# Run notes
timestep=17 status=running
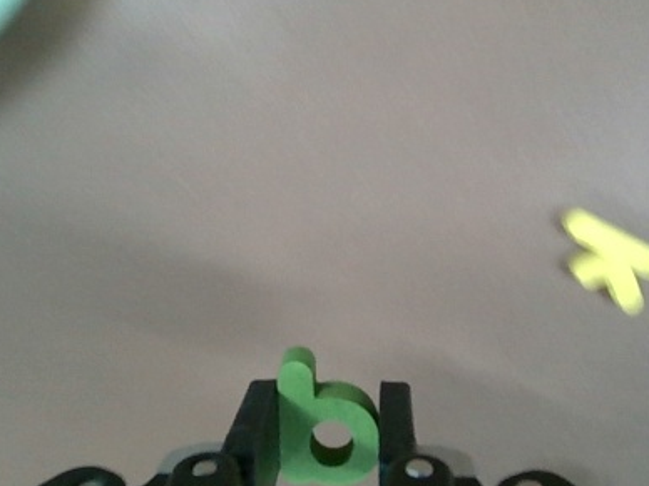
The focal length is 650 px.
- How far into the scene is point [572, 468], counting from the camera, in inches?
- 9.1 in
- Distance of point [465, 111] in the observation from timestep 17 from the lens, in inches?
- 8.4 in
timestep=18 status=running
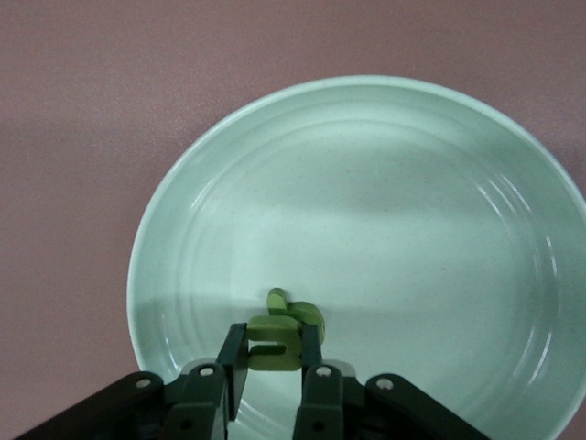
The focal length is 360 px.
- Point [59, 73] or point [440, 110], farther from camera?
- point [59, 73]
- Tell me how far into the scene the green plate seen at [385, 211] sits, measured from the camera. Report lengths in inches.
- 6.4 in
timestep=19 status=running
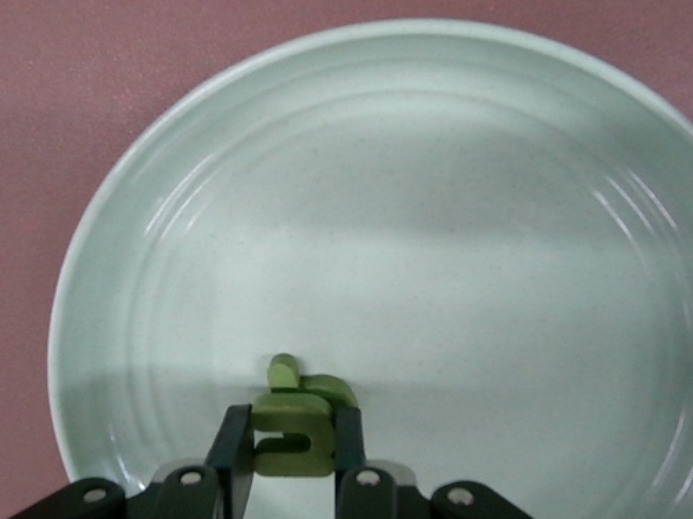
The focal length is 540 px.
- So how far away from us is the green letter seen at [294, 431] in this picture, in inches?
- 6.0 in
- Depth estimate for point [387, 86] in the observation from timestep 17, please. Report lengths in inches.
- 8.4 in
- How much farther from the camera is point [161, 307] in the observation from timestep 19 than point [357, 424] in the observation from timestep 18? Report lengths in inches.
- 2.2 in
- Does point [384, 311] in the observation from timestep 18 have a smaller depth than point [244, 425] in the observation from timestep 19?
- no
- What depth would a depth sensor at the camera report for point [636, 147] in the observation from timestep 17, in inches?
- 8.3 in
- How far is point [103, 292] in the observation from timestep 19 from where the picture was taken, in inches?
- 6.0 in
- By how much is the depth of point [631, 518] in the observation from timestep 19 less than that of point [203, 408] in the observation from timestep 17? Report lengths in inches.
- 2.9 in
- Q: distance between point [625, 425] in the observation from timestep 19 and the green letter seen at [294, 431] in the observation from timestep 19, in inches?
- 4.0 in
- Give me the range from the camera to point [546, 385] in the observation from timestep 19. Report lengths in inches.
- 6.6 in
